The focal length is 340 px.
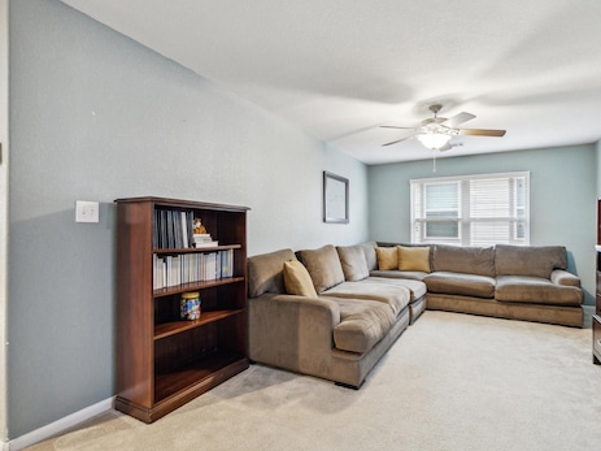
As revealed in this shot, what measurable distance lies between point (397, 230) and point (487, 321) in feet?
7.87

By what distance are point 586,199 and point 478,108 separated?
284cm

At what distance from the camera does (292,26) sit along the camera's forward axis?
2119 mm

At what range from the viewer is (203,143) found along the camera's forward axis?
2.86m

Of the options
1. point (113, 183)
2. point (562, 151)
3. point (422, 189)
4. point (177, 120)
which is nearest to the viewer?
point (113, 183)

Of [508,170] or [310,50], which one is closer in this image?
[310,50]

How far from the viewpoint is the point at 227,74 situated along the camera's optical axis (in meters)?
2.80

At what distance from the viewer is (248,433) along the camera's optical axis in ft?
6.19

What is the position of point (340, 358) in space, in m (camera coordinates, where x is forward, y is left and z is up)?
(2.47, -0.29, -0.97)

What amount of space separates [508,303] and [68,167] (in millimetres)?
4773

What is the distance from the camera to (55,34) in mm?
1914

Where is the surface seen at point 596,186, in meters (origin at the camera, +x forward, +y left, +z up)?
(4.81, -4.19, 0.55)

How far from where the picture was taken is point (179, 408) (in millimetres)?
2148

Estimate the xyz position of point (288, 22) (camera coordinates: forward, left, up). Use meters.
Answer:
(2.08, 0.07, 1.23)

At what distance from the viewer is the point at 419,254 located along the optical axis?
5476mm

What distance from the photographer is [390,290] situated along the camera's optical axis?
12.0ft

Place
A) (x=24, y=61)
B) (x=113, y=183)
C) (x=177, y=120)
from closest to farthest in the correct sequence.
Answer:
1. (x=24, y=61)
2. (x=113, y=183)
3. (x=177, y=120)

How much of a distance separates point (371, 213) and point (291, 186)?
9.39 ft

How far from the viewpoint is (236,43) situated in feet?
7.61

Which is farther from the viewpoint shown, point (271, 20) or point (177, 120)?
point (177, 120)

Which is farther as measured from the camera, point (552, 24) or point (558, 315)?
point (558, 315)

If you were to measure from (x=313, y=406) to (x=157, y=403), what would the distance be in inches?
37.9

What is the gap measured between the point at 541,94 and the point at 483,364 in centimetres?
248
